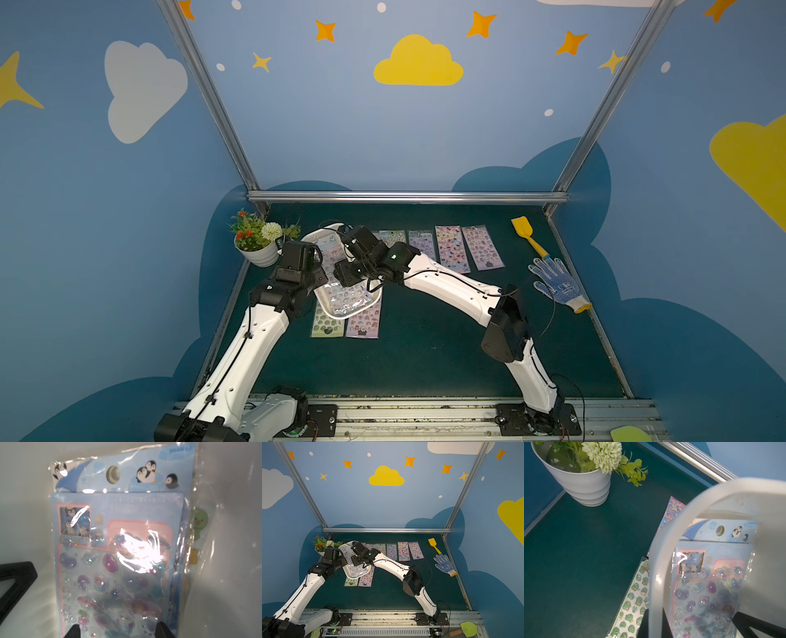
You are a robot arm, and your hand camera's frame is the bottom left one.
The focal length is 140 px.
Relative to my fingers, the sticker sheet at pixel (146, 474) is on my right.
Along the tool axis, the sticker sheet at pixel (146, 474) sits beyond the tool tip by 2.6 cm.
